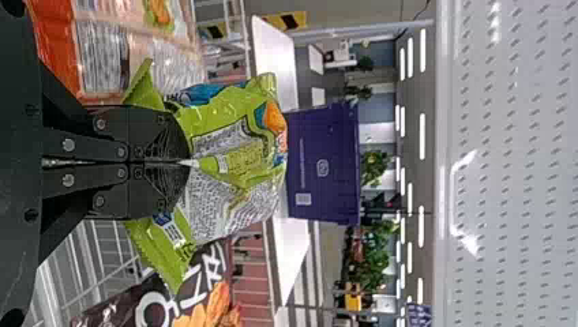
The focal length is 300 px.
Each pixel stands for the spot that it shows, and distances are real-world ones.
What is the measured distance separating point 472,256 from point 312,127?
903 mm

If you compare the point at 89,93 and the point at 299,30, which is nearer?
the point at 89,93

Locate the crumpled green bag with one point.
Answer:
(236, 157)

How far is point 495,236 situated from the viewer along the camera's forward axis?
0.394 m

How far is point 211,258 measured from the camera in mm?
391

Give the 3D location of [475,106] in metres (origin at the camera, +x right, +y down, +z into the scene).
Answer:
(0.229, -0.068, 0.360)

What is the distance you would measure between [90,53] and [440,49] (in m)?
0.365

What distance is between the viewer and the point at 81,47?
21.9cm

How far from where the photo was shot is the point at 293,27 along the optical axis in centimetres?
199.9

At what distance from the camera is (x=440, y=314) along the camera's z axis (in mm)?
442

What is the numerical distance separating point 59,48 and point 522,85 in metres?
0.461

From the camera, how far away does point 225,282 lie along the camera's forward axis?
415 mm

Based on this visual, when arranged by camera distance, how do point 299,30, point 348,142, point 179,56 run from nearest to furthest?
point 179,56
point 348,142
point 299,30

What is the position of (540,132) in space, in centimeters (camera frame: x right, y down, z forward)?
(30.2, -3.5, 35.1)

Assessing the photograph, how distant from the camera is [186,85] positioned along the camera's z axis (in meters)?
0.340

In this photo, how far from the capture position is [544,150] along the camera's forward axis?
13.96 inches

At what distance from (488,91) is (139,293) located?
447 millimetres

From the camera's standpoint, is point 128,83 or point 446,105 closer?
point 128,83
